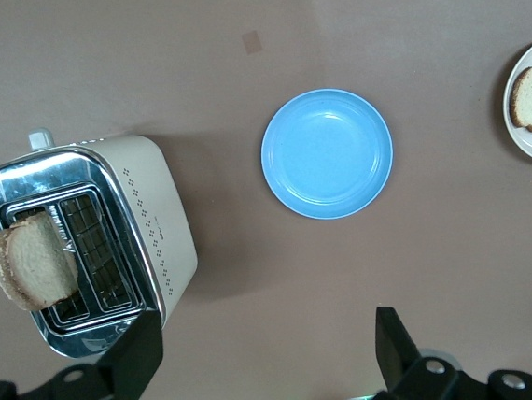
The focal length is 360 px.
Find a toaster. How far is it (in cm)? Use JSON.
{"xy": [161, 221], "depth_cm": 47.0}
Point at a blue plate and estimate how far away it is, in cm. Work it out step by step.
Pixel: (327, 152)
Edge pixels: (260, 154), (393, 154)
Apparent size = 393 − 260 = 133 px
Real size ≈ 20.1 cm
Distance = focal length × real size ÷ apparent size = 360 × 20.1 ÷ 133 = 54.4 cm
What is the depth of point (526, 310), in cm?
63.0
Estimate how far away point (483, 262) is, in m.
0.611
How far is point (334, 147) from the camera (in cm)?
56.0
